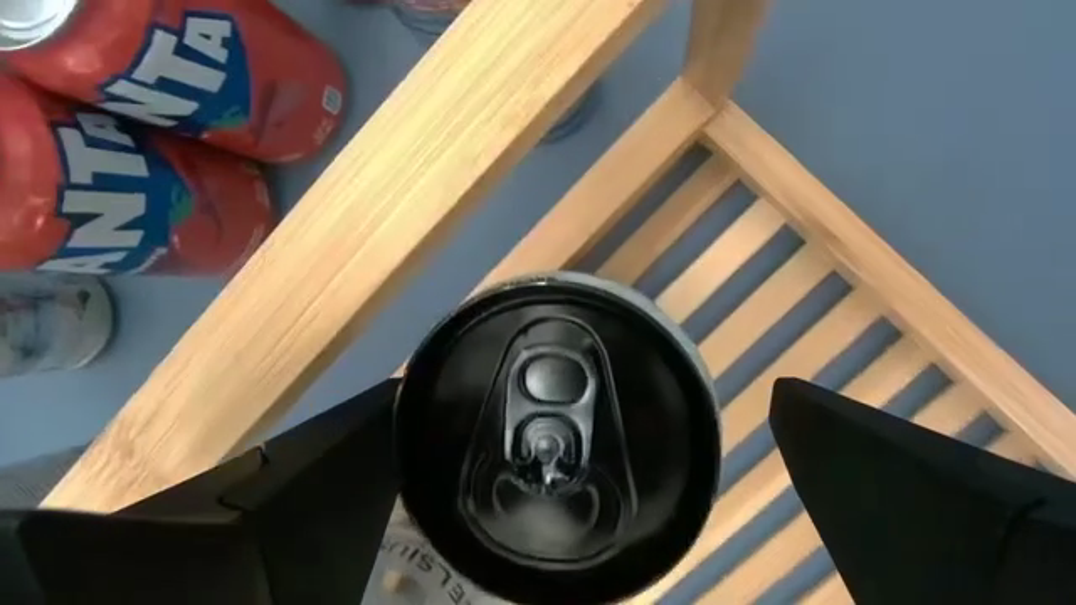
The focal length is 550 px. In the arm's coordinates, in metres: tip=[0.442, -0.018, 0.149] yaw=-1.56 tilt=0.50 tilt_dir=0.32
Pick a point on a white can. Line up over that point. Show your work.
White can: at (555, 441)
Going straight down, the gripper lands at: (593, 402)
Offset right in the picture ≈ -0.004 m
Offset up in the picture ≈ -0.005 m
Picture right, in the arm's axes = (cos(yaw), sin(yaw)) = (cos(-1.56), sin(-1.56)) = (0.011, -1.000)
Picture up, in the arm's axes = (-sin(yaw), cos(yaw)) = (1.000, 0.011)
Move = offset right × picture right + offset up × picture up = -0.004 × (0.011, -1.000) + (-0.005) × (1.000, 0.011) = (-0.005, 0.004) m
New position = tip + move = (0.442, -0.018) + (-0.005, 0.004) = (0.437, -0.014) m
Length of the move = √((-0.005)² + 0.004²) = 0.006 m
Lined up before moving (within 0.02 m)? 0.006 < 0.02, so yes
